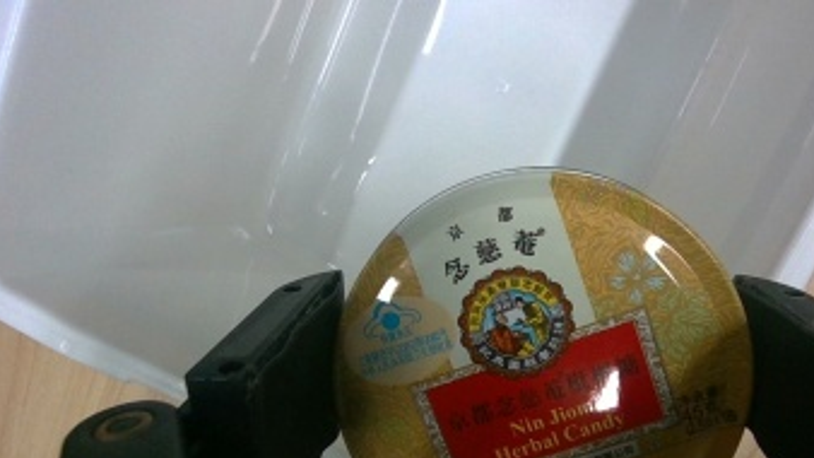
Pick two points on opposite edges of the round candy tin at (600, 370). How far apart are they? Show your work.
Real size ≈ 6.8 cm
Edge pixels: (340, 370), (750, 370)
Size in the image = 750 − 340 = 410 px
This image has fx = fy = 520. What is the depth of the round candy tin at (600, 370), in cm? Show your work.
Depth = focal length × real size / size in the image = 520 × 6.8 / 410 = 8.6 cm
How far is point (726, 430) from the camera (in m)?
0.09
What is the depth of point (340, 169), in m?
0.23
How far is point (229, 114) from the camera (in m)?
0.20
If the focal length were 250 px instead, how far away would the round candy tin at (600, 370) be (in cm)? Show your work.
Depth = focal length × real size / size in the image = 250 × 6.8 / 410 = 4.1 cm
